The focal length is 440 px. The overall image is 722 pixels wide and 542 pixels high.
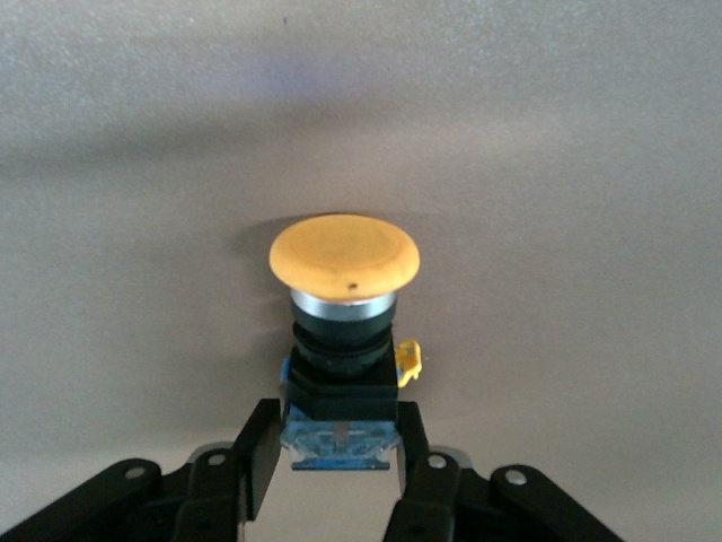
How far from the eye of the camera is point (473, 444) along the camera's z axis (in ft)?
0.58

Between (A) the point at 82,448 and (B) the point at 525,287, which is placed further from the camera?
(A) the point at 82,448

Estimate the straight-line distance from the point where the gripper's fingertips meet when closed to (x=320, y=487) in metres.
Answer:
0.04

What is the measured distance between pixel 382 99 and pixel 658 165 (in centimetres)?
8.2

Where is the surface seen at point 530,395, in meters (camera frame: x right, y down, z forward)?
(0.064, 0.046, 0.167)

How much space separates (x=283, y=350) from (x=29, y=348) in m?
0.09

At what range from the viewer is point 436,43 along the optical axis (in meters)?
0.11

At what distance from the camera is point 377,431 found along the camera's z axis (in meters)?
0.13

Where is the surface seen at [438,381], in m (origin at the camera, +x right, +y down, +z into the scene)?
(0.027, 0.039, 0.161)

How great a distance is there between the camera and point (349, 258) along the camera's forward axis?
0.11 m

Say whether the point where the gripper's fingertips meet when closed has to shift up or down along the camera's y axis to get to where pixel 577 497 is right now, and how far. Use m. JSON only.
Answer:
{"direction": "down", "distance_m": 0.039}

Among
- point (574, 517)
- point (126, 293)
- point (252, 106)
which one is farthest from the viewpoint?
point (126, 293)

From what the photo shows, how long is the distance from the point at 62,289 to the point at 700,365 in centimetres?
22.5

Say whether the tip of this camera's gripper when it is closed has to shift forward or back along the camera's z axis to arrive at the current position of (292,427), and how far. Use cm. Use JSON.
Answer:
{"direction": "back", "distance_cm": 3.6}

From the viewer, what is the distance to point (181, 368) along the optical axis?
15.4 cm

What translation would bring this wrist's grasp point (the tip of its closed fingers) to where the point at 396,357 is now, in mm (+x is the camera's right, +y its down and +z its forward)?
(20, -37, -30)

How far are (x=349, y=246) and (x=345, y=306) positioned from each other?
15 mm

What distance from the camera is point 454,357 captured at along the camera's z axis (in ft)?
0.51

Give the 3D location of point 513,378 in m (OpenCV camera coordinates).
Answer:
(0.055, 0.038, 0.162)

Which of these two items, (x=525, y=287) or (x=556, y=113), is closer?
(x=556, y=113)

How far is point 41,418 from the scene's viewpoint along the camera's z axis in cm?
16.2

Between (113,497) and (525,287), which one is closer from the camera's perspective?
(113,497)

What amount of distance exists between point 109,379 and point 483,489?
13.0cm

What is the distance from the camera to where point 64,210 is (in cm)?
12.5

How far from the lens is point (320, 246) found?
4.32 inches

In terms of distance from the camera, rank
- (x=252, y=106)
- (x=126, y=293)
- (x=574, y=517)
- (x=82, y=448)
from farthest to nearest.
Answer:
(x=82, y=448), (x=126, y=293), (x=252, y=106), (x=574, y=517)

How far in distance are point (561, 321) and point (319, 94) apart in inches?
4.25
